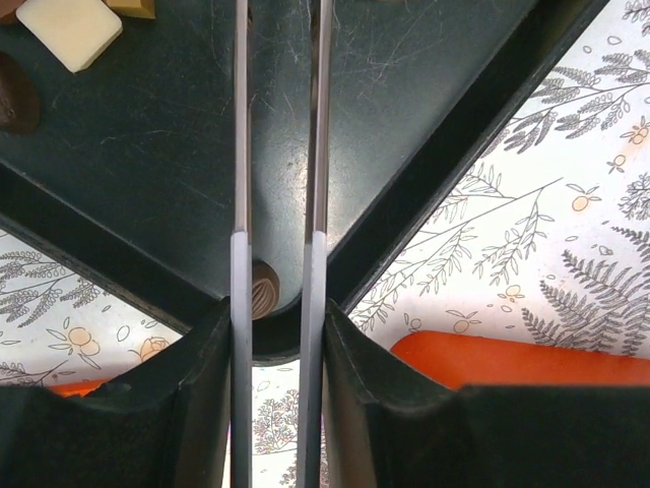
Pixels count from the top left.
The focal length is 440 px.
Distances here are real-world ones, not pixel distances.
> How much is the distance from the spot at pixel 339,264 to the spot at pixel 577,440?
Approx. 18.3 centimeters
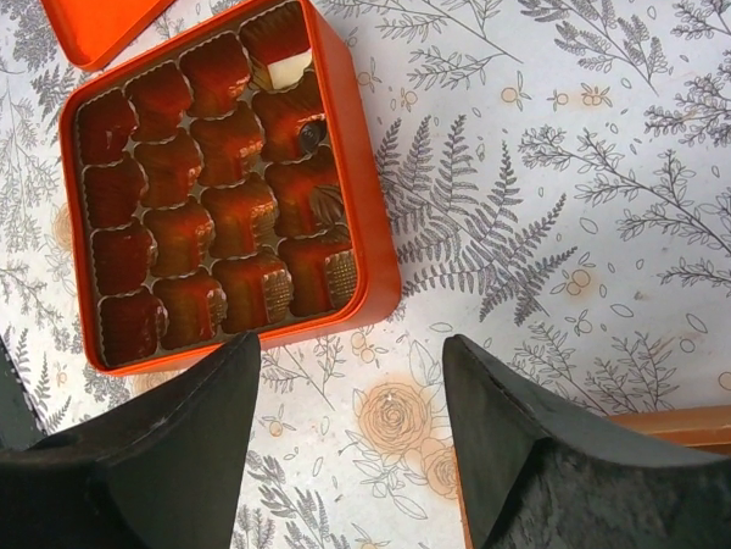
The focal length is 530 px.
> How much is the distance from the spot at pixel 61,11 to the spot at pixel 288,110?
Approx. 26.5 centimeters
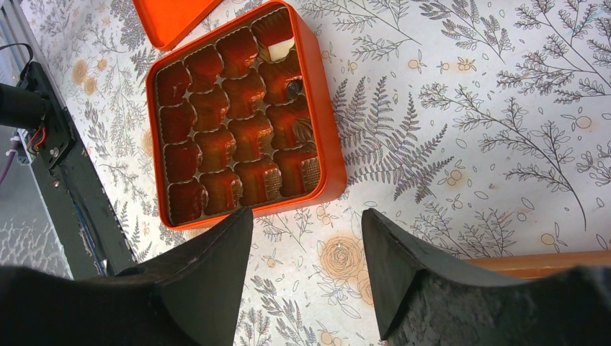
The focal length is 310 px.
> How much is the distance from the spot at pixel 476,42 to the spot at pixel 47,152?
Approx. 61.9 centimeters
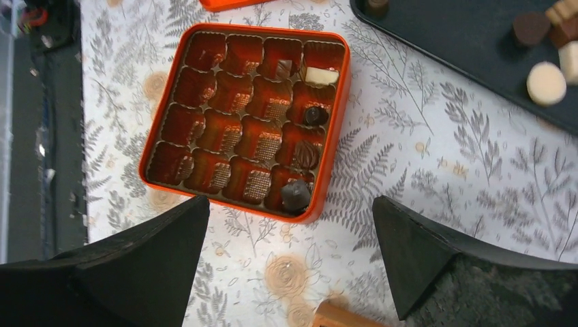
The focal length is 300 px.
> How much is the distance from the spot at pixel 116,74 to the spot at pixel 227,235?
Approx. 28.0 centimeters
